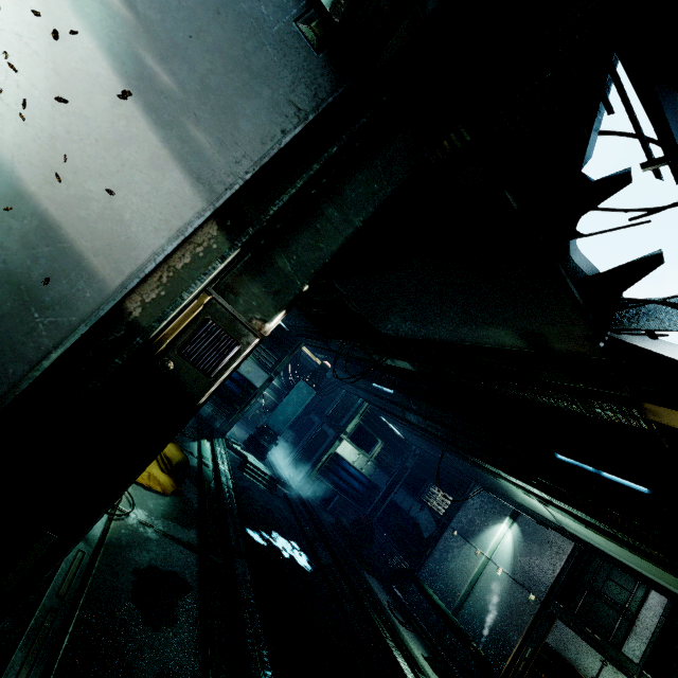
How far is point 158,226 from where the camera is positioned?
1.25m

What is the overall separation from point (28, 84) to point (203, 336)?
3.15 ft

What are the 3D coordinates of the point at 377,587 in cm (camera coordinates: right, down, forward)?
(114, 729, 995)

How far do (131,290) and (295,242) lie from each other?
0.65 m

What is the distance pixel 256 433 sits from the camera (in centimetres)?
1361

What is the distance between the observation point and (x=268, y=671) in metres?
3.97

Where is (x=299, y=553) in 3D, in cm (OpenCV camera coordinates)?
(-111, 599, 946)

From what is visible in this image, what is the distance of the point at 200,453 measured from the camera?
8609 millimetres

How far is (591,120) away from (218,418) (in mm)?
12016

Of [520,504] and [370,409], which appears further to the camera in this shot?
[370,409]

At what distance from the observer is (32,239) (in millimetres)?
1113

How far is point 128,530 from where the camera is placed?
433 cm

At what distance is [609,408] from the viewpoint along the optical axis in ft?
10.4

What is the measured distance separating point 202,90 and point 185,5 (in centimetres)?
29

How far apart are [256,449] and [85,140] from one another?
13335mm

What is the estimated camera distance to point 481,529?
10719 mm

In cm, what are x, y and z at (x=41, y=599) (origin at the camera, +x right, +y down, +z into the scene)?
(-248, 217, 283)

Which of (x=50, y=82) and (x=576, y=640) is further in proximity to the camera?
(x=576, y=640)

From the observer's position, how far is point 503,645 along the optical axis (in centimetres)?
841

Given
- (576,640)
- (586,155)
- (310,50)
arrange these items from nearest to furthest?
(310,50), (586,155), (576,640)

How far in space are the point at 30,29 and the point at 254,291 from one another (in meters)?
1.06

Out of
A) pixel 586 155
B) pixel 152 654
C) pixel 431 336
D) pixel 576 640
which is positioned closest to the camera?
pixel 586 155
